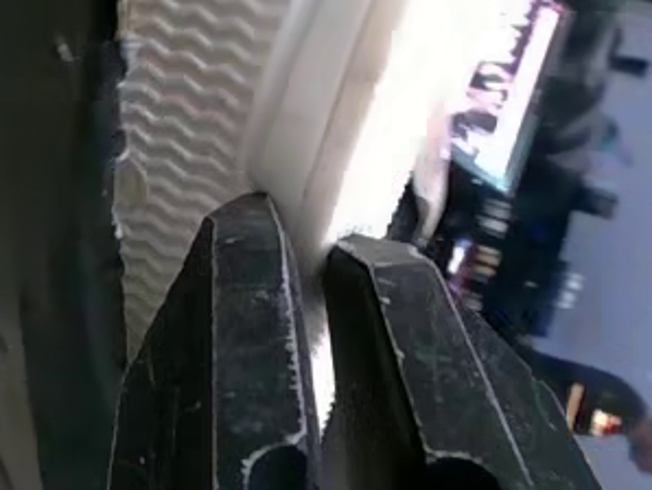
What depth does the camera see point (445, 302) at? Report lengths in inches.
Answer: Estimated at 3.2 inches.
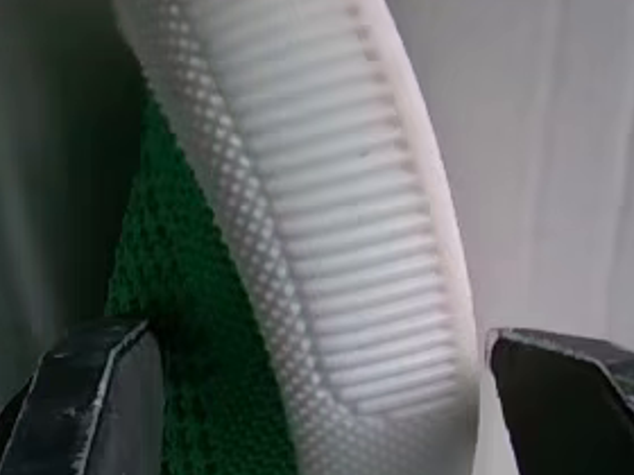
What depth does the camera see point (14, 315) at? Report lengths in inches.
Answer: Estimated at 4.1 inches.
